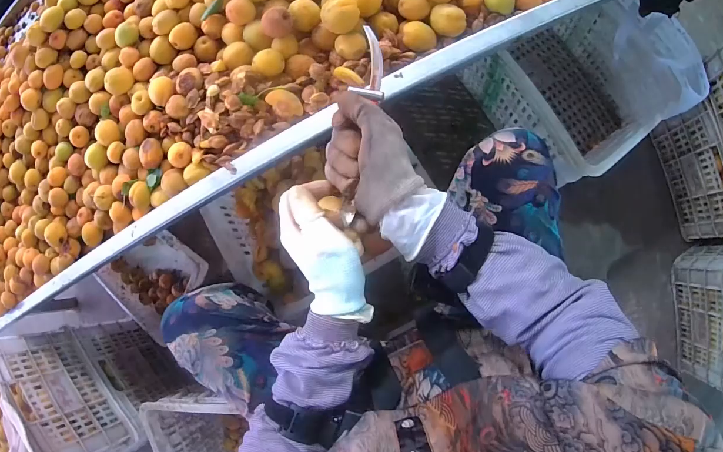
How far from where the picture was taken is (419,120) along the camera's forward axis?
2.760 ft

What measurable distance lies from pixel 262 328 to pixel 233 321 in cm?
4.0

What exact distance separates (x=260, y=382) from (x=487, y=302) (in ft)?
0.93

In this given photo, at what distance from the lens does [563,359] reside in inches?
9.93

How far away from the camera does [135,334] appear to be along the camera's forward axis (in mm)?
846

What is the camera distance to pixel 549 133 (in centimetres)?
58.2

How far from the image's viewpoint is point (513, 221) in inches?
14.06

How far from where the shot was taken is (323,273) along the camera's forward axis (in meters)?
0.32

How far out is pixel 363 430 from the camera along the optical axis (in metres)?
0.27

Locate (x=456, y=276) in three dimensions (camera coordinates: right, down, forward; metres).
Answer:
(0.088, 0.047, 0.325)

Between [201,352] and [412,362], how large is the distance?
0.820ft

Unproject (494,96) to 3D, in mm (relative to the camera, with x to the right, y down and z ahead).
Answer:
(299, -272, 714)

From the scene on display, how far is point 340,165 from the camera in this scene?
0.33 m

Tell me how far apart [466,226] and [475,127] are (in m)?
0.55

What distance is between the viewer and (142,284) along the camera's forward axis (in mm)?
895

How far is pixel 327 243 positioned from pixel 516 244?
17.4 cm

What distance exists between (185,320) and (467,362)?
329mm

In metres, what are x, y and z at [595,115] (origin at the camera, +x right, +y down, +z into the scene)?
(0.628, -0.267, 0.768)
